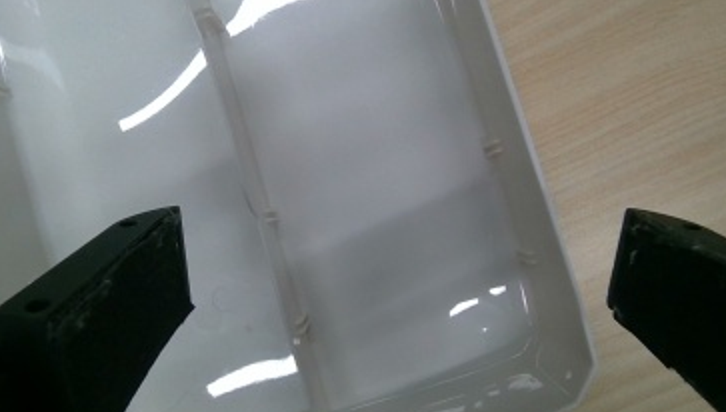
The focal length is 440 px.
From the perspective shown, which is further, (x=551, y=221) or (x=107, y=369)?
(x=551, y=221)

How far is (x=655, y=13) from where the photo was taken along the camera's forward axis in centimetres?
15.5

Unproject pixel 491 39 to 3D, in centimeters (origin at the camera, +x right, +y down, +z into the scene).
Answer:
(4.6, -6.0, 15.6)

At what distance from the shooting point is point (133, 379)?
0.07 metres

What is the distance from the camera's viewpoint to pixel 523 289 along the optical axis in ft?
0.51

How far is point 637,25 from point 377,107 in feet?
0.32

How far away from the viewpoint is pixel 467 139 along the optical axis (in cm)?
15.5

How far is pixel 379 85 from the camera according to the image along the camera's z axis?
15.6 centimetres

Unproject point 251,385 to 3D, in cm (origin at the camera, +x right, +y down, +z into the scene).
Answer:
(-4.0, 6.4, 15.5)

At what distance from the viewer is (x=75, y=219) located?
0.514ft

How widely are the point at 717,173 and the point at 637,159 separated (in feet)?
0.09

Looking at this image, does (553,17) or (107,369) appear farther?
(553,17)

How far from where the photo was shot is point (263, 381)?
15.5 centimetres

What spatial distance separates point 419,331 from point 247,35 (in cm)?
12.3

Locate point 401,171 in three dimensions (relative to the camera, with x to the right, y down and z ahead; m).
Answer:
(0.013, -0.013, 0.155)

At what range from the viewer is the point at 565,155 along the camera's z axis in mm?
155

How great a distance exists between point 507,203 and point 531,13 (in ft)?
0.23

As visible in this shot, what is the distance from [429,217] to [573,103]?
0.07 meters

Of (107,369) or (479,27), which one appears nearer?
(107,369)

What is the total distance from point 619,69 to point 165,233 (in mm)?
158

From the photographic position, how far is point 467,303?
154 millimetres
